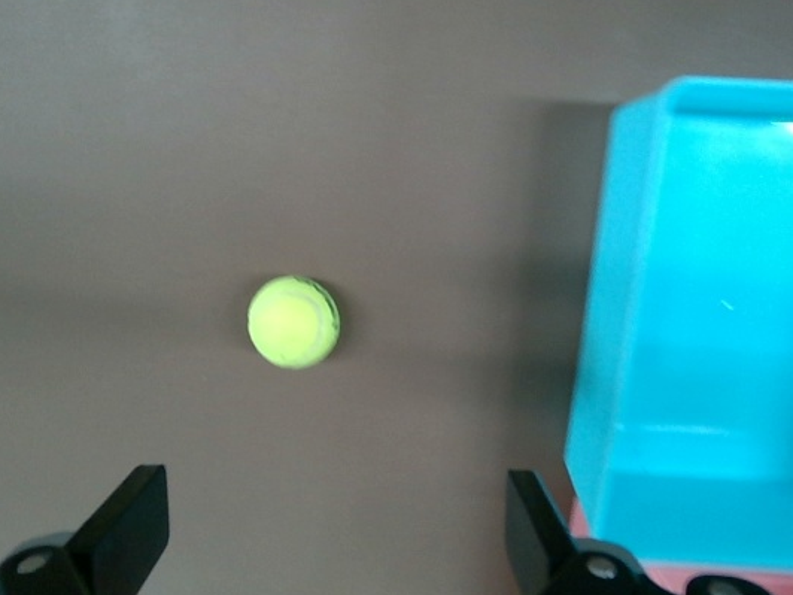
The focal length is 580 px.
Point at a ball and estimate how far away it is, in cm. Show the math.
Pixel: (291, 322)
Edge pixels: (294, 276), (294, 369)
Size in pixels = 369 - 276 = 93 px
True size ≈ 6.9 cm
Depth = focal length × true size / size in pixels = 580 × 6.9 / 93 = 43.0 cm
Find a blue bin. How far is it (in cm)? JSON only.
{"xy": [720, 298], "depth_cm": 46.7}
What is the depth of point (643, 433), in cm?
49.2
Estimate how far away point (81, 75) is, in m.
0.437
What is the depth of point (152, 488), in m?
0.140
